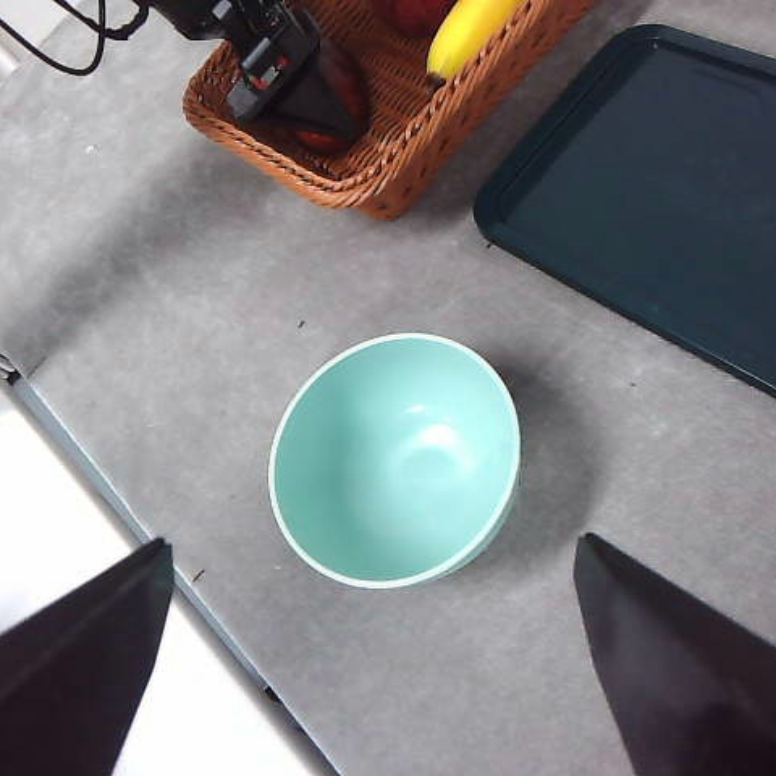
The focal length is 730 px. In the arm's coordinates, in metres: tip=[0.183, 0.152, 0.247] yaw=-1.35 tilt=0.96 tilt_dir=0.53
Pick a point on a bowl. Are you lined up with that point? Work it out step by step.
Bowl: at (395, 461)
Going straight down, the gripper lands at: (590, 709)
Offset right in the image: about -0.078 m
Offset up in the image: about 0.116 m
Image right, in the arm's axes = (cos(yaw), sin(yaw)) = (cos(-1.35), sin(-1.35)) = (0.219, -0.976)
Image up, in the arm's axes = (-sin(yaw), cos(yaw)) = (0.976, 0.219)
Move = offset right * image right + offset up * image up = -0.078 * (0.219, -0.976) + 0.116 * (0.976, 0.219) = (0.096, 0.102) m
New position = tip + move = (0.183, 0.152) + (0.096, 0.102) = (0.279, 0.254) m
Length of the move = sqrt(0.096^2 + 0.102^2) = 0.140 m
Lined up (within 0.02 m)? 0.140 >= 0.02, so no
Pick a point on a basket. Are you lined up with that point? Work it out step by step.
Basket: at (375, 113)
Going straight down, the gripper lands at: (590, 709)
Offset right in the image: about -0.084 m
Offset up in the image: about 0.363 m
Image right, in the arm's axes = (cos(yaw), sin(yaw)) = (cos(-1.35), sin(-1.35)) = (0.219, -0.976)
Image up, in the arm's axes = (-sin(yaw), cos(yaw)) = (0.976, 0.219)
Move = offset right * image right + offset up * image up = -0.084 * (0.219, -0.976) + 0.363 * (0.976, 0.219) = (0.336, 0.161) m
New position = tip + move = (0.183, 0.152) + (0.336, 0.161) = (0.519, 0.313) m
Length of the move = sqrt(0.336^2 + 0.161^2) = 0.373 m
Lined up (within 0.02 m)? 0.373 >= 0.02, so no
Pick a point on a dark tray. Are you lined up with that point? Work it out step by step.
Dark tray: at (715, 212)
Going straight down, the gripper lands at: (590, 709)
Offset right in the image: about 0.096 m
Offset up in the image: about 0.226 m
Image right, in the arm's axes = (cos(yaw), sin(yaw)) = (cos(-1.35), sin(-1.35)) = (0.219, -0.976)
Image up, in the arm's axes = (-sin(yaw), cos(yaw)) = (0.976, 0.219)
Move = offset right * image right + offset up * image up = 0.096 * (0.219, -0.976) + 0.226 * (0.976, 0.219) = (0.242, -0.044) m
New position = tip + move = (0.183, 0.152) + (0.242, -0.044) = (0.425, 0.108) m
Length of the move = sqrt(0.242^2 + (-0.044)^2) = 0.246 m
Lined up (within 0.02 m)? 0.246 >= 0.02, so no
